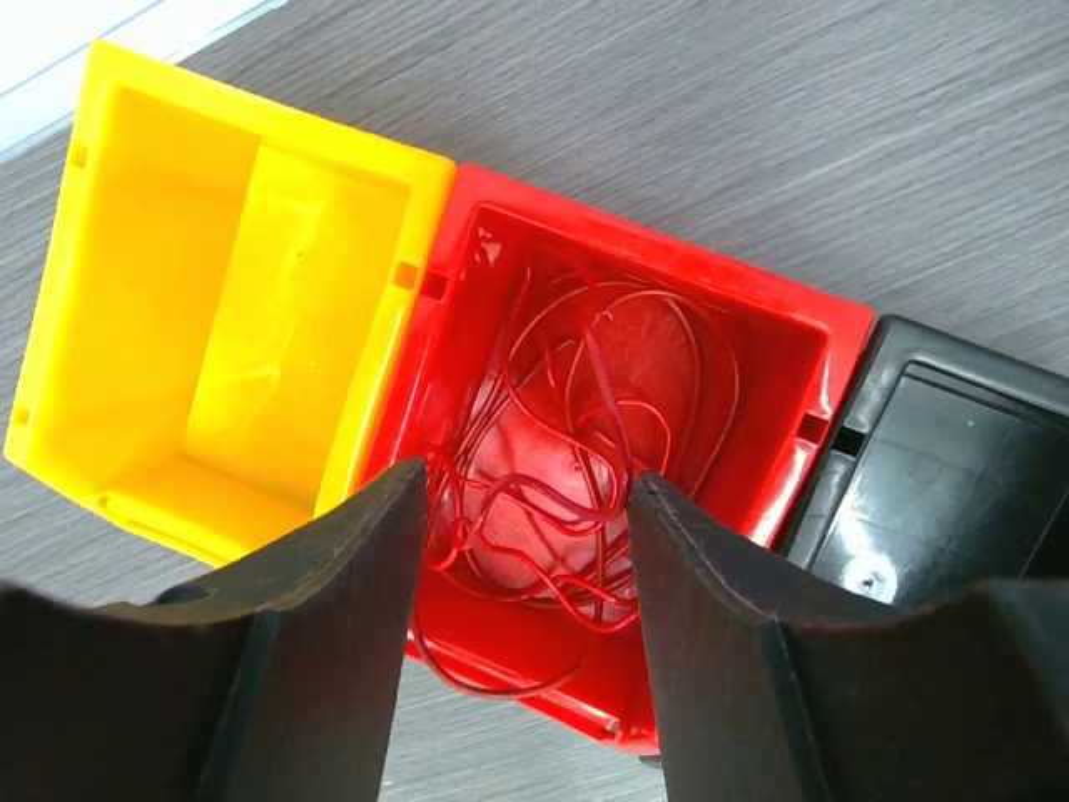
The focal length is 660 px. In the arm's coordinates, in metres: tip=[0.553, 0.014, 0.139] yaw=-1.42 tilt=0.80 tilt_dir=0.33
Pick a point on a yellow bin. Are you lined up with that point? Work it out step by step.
Yellow bin: pixel (243, 238)
Going straight down, the gripper lands at: (582, 420)
Gap right in the picture ~ -0.143 m
Gap up in the picture ~ 0.074 m
Picture right, in the arm's axes = (cos(yaw), sin(yaw)) = (cos(-1.42), sin(-1.42)) = (0.150, -0.989)
Picture up, in the arm's axes = (-sin(yaw), cos(yaw)) = (0.989, 0.150)
Move = gap right * picture right + gap up * picture up = -0.143 * (0.150, -0.989) + 0.074 * (0.989, 0.150) = (0.052, 0.153) m
Target = tip + move = (0.553, 0.014) + (0.052, 0.153) = (0.605, 0.167) m
Length of the move = sqrt(0.052**2 + 0.153**2) = 0.162 m
Lined up (within 0.02 m)? 0.162 >= 0.02, so no
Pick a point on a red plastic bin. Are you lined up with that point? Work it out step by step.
Red plastic bin: pixel (799, 385)
Going straight down, the gripper lands at: (582, 420)
Gap right in the picture ~ 0.069 m
Gap up in the picture ~ 0.019 m
Picture right, in the arm's axes = (cos(yaw), sin(yaw)) = (cos(-1.42), sin(-1.42)) = (0.150, -0.989)
Picture up, in the arm's axes = (-sin(yaw), cos(yaw)) = (0.989, 0.150)
Move = gap right * picture right + gap up * picture up = 0.069 * (0.150, -0.989) + 0.019 * (0.989, 0.150) = (0.029, -0.065) m
Target = tip + move = (0.553, 0.014) + (0.029, -0.065) = (0.582, -0.051) m
Length of the move = sqrt(0.029**2 + (-0.065)**2) = 0.071 m
Lined up (within 0.02 m)? 0.071 >= 0.02, so no
